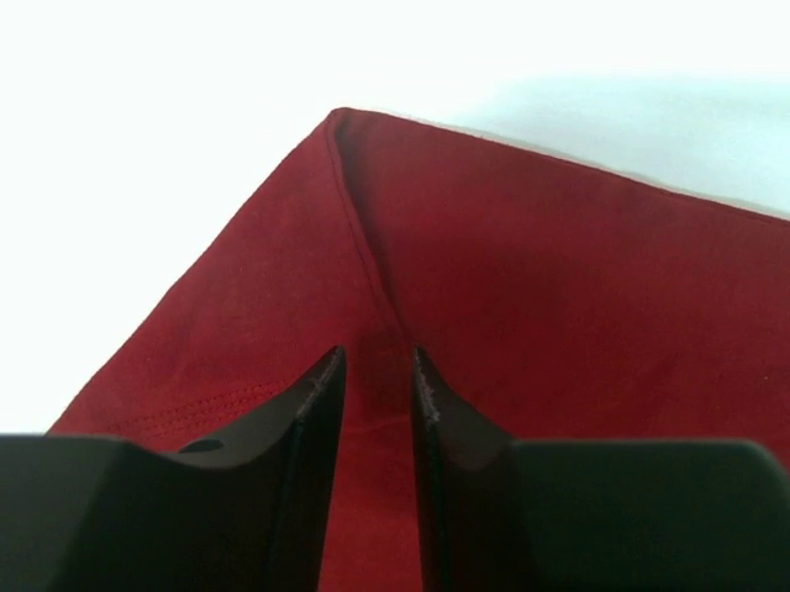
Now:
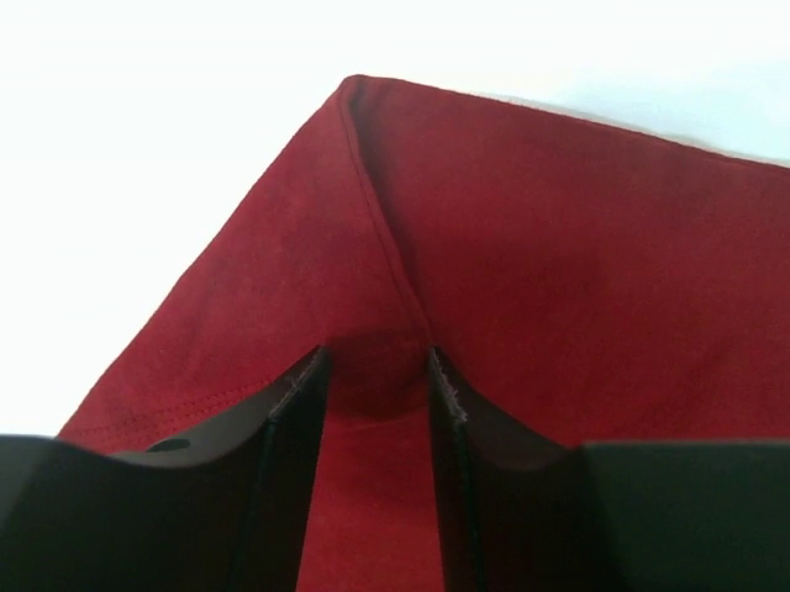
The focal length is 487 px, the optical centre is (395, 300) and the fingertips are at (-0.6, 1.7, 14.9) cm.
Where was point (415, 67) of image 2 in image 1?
[397, 101]
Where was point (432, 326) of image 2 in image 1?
[407, 336]
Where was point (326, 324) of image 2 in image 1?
[308, 334]
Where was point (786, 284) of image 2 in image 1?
[724, 306]
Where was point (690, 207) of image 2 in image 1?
[642, 235]
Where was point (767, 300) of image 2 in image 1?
[707, 320]
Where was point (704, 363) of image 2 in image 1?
[654, 376]
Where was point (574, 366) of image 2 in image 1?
[540, 379]
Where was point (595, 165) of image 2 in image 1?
[557, 196]
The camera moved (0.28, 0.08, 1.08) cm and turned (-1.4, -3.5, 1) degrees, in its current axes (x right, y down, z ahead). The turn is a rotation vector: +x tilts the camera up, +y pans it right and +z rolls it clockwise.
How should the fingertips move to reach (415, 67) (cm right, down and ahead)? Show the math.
Same point in image 1: (397, 101)
Lens distortion: small
Without the rotation = (397, 101) rotated by (1.4, 3.5, -1) degrees = (423, 86)
Parallax in y = 86 - 67 = 19 px
Pixels from centre = 86 - 300 = -214 px
Depth = (focal length · move down - pixels from centre · move ahead) / parallax = (487 · 0.08 - (-214) · 1.08) / 19 = (38.96 - (-231.12)) / 19 = 270.08 / 19 = 14.2 cm
Right of the camera = (x - centre x) · depth / focal length = (415 - 395) · 14.2 / 487 = 0.6 cm
Down from the camera = (y - centre y) · depth / focal length = (67 - 300) · 14.2 / 487 = -6.8 cm
Offset = (right, down, depth) - fingertips = (0.6, -6.8, 14.2) - (-0.6, 1.7, 14.9) = (1.2, -8.5, -0.7) cm
Would closing now pinch that exact spot? no
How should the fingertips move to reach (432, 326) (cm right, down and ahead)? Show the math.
Same point in image 1: (407, 336)
Lens distortion: small
Without the rotation = (407, 336) rotated by (1.4, 3.5, -1) degrees = (437, 324)
Parallax in x = 437 - 432 = 5 px, too small to triangulate
Depth ≈ 14.9 cm
Right of the camera = (x - centre x) · depth / focal length = (432 - 395) · 14.9 / 487 = 1.1 cm
Down from the camera = (y - centre y) · depth / focal length = (326 - 300) · 14.9 / 487 = 0.8 cm
Offset = (right, down, depth) - fingertips = (1.1, 0.8, 14.9) - (-0.6, 1.7, 14.9) = (1.7, -0.9, 0.0) cm
Would closing now pinch that exact spot? maybe
